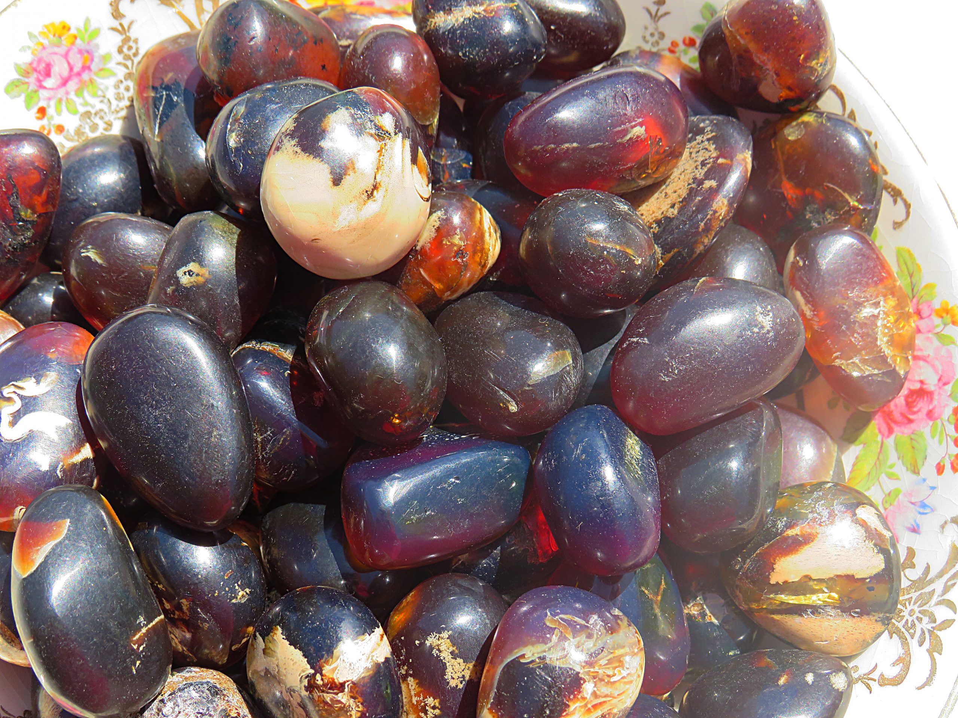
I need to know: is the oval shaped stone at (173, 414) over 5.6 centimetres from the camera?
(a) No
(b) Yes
(b) Yes
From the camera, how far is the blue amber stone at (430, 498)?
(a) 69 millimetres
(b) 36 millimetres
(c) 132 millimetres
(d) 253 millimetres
(c) 132 millimetres
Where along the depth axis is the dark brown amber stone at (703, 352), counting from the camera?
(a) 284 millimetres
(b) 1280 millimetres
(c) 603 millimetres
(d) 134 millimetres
(d) 134 millimetres
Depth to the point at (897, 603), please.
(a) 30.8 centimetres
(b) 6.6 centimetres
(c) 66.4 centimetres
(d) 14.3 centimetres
(d) 14.3 centimetres
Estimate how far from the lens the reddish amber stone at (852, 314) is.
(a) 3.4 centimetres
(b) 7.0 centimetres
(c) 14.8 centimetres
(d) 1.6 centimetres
(c) 14.8 centimetres
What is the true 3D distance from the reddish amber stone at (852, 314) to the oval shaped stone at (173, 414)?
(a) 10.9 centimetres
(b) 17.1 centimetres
(a) 10.9 centimetres
